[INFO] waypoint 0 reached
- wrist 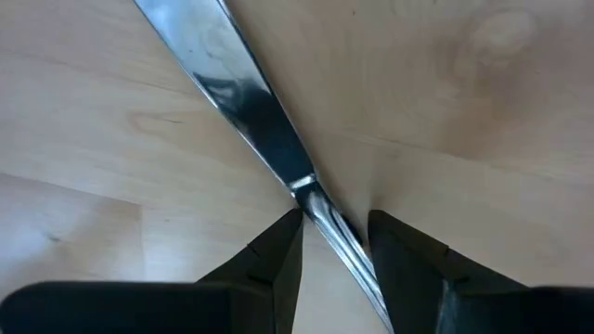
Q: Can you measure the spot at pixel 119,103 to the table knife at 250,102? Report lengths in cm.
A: 4.6cm
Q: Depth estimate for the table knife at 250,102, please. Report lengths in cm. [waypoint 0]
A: 9.3cm
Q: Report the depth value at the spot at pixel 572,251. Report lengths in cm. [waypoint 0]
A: 10.7cm
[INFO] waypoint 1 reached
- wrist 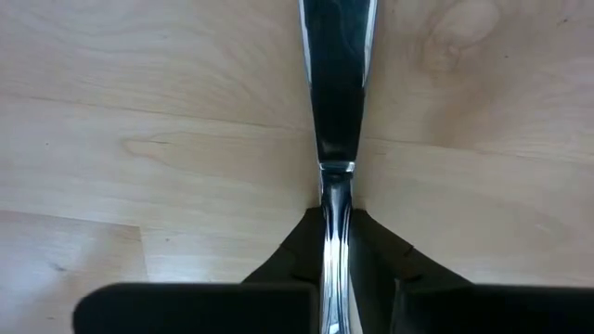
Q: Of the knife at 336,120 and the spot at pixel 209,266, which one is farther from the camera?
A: The spot at pixel 209,266
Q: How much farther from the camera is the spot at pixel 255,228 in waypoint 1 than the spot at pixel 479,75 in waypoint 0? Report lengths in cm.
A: 2.2cm
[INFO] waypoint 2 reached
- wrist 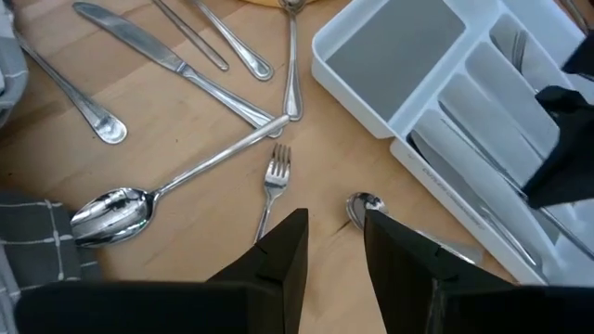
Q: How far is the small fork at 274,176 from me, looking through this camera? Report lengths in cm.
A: 28.2cm
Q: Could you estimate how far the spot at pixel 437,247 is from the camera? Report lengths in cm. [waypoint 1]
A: 10.3cm
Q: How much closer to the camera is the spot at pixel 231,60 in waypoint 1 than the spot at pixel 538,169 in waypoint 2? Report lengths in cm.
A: 18.1cm
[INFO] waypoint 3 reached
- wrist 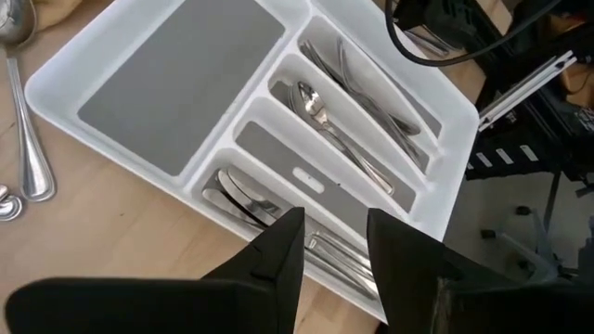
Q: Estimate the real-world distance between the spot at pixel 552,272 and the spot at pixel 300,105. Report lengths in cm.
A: 200.9cm
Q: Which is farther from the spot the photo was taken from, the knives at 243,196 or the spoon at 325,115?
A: The spoon
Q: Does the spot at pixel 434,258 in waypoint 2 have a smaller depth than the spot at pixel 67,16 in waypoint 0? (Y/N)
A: Y
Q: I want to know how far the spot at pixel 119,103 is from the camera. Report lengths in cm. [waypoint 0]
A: 10.0cm
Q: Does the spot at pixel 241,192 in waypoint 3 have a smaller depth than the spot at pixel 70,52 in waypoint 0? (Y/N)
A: N
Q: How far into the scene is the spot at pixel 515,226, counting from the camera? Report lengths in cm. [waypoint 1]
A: 9.7cm
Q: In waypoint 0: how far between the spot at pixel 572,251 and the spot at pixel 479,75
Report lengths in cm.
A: 7.6cm
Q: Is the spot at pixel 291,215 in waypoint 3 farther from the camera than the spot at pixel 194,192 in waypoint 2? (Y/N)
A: N
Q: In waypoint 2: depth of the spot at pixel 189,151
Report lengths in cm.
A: 27.3cm
